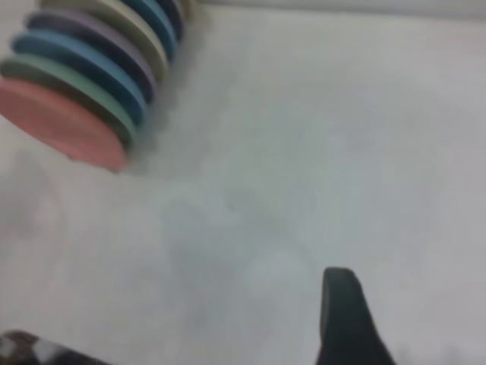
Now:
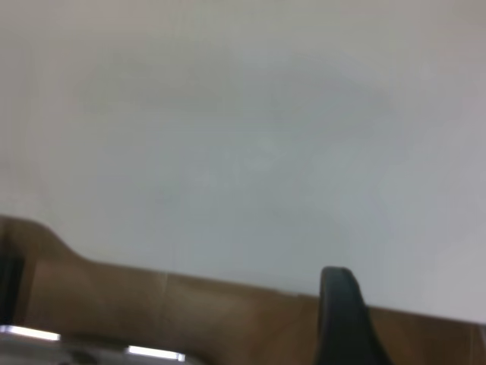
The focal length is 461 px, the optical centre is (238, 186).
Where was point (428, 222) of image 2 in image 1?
out of view
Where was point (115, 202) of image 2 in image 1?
out of view
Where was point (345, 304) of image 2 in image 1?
on the gripper
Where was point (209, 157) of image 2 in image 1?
out of view
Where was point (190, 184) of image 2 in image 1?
out of view
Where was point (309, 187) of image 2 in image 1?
out of view
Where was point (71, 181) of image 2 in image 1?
out of view
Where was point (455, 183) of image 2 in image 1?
out of view
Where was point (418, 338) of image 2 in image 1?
out of view
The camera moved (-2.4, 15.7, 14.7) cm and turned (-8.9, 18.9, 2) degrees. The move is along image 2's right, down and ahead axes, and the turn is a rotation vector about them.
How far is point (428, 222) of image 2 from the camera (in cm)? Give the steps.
Same point in image 1: out of view, so can't triangulate
Depth by eye ≈ 39.9 cm
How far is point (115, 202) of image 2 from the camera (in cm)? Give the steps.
Same point in image 1: out of view, so can't triangulate
Depth by eye ≈ 39.4 cm
